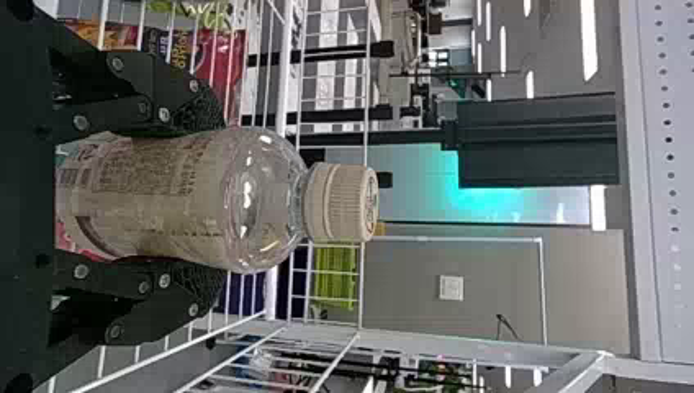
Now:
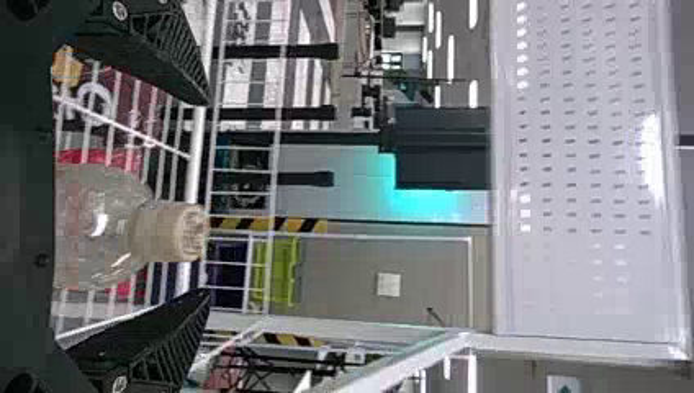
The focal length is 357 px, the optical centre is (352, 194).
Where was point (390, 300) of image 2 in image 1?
[453, 304]
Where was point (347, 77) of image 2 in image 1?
[395, 77]
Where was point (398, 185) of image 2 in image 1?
[462, 184]
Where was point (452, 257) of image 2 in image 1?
[521, 260]
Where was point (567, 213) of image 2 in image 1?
out of view
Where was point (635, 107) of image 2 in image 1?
out of view
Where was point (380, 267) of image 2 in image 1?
[442, 270]
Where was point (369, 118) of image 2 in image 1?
[418, 118]
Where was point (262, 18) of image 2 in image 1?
[312, 24]
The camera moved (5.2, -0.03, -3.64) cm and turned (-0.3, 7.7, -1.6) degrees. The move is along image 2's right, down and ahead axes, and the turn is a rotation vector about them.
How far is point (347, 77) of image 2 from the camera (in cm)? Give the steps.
In image 1: (395, 77)
Lens distortion: small
Corrected for the turn = (395, 77) rotated by (0.3, -7.7, 1.6) degrees = (350, 76)
Shift in x = 350 − 347 = 3 px, too small to triangulate
Depth ≈ 686.2 cm
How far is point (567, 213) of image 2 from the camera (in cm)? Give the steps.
In image 1: out of view, so can't triangulate
Depth ≈ 37.2 cm
